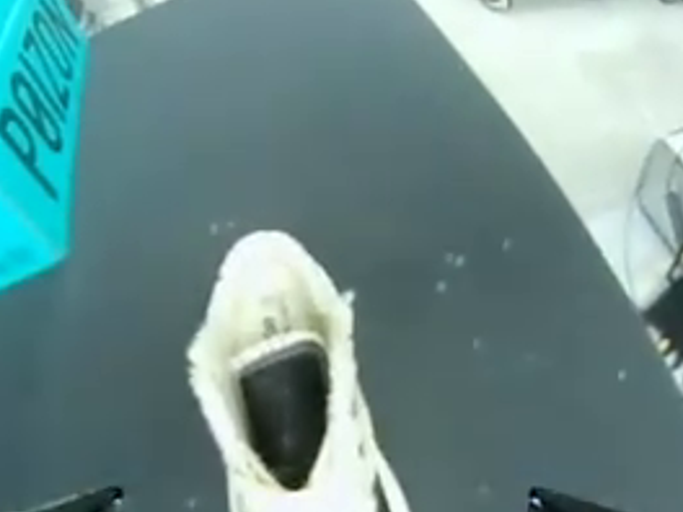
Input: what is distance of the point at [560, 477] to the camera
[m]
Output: around 0.291 metres
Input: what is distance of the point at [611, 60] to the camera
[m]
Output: around 1.556 metres
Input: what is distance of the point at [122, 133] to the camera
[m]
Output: around 0.536 metres
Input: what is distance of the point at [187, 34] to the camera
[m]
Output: around 0.623 metres
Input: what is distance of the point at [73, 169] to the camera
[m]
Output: around 0.522 metres
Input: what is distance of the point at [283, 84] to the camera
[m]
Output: around 0.529 metres
